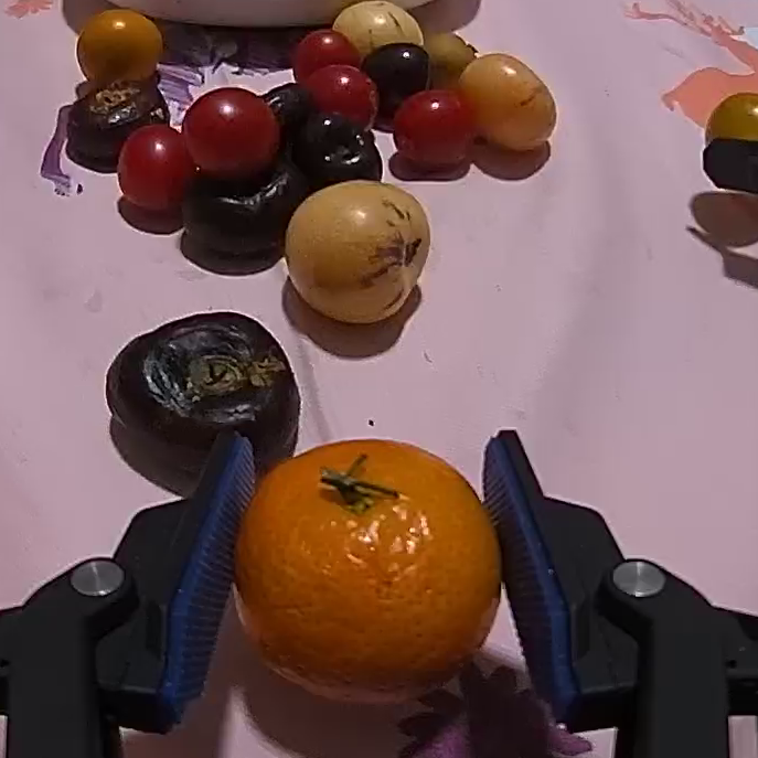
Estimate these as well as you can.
The dark fruit measures 4.7cm across.
In the comparison between the tangerine and the dark fruit, the closer to the camera is the tangerine.
